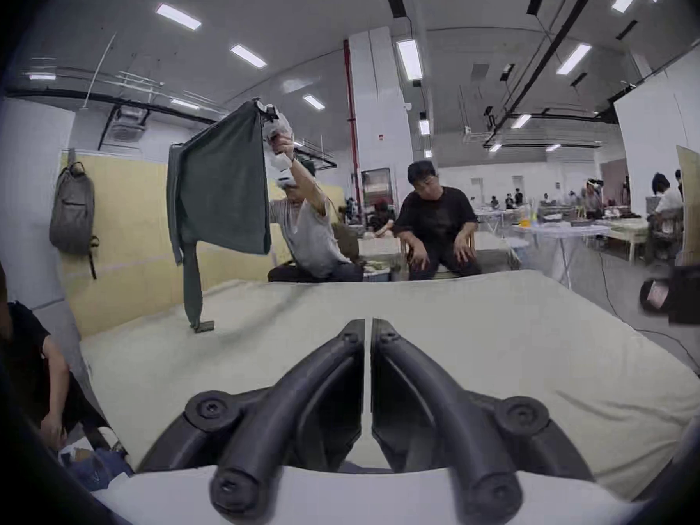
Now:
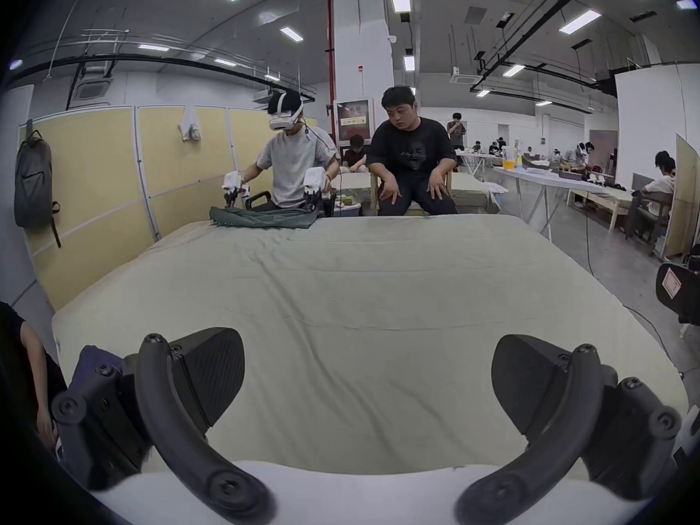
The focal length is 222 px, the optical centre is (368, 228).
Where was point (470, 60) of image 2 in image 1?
[479, 117]
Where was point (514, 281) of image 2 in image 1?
[535, 326]
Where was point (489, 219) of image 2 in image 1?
[511, 275]
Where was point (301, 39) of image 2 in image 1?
[323, 107]
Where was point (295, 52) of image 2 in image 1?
[318, 121]
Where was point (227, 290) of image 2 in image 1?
[284, 346]
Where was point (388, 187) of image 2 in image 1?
[417, 254]
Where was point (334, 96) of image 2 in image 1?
[357, 164]
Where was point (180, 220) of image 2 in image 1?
[217, 277]
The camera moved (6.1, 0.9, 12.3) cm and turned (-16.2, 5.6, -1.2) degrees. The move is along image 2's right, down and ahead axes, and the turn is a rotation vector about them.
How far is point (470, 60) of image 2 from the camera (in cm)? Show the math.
In image 1: (479, 117)
Lens distortion: too large to triangulate
Depth by eye ≈ 691.8 cm
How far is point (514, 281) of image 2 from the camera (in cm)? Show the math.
In image 1: (535, 326)
Lens distortion: too large to triangulate
Depth by eye ≈ 50.1 cm
